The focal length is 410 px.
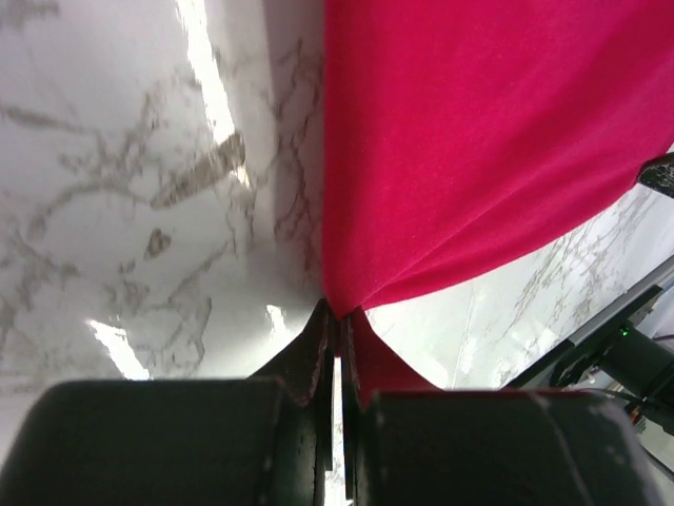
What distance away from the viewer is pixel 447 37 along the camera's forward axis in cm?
11.0

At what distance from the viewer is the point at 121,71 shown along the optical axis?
0.08 metres

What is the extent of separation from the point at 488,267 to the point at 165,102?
0.16m

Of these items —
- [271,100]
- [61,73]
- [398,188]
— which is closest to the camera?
[61,73]

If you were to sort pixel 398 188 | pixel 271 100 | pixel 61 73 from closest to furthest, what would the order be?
pixel 61 73
pixel 271 100
pixel 398 188

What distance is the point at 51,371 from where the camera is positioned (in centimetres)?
10.5

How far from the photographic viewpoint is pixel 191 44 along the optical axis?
0.08m

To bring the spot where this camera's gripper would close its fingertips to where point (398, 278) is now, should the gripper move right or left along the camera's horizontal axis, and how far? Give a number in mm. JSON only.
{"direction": "right", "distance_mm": 23}

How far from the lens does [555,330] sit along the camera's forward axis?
36.5 cm

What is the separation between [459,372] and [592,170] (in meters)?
0.15

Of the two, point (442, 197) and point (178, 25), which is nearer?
point (178, 25)

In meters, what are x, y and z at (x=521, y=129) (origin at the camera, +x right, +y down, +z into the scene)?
(0.067, -0.047, 0.153)

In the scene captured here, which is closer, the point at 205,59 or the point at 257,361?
the point at 205,59

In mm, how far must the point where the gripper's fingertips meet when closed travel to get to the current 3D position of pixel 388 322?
46

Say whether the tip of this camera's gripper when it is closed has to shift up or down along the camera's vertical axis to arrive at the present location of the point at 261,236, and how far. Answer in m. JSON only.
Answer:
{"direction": "up", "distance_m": 0.024}

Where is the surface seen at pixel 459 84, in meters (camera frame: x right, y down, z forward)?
(0.035, -0.051, 0.123)

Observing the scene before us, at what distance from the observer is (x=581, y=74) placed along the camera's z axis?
15.6cm

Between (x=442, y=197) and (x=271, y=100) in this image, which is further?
(x=442, y=197)

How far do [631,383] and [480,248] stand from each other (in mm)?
395

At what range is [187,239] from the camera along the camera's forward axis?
10.7 centimetres

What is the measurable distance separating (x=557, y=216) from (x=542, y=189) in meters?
0.03

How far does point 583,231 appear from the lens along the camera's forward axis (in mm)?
265

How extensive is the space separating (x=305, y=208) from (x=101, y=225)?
0.176ft

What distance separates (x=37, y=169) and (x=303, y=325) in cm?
9.7

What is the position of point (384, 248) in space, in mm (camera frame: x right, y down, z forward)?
(15, -2, 144)

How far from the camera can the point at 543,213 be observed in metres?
0.20

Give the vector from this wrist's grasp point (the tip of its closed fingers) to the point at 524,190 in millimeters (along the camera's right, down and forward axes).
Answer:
(81, -47, 31)
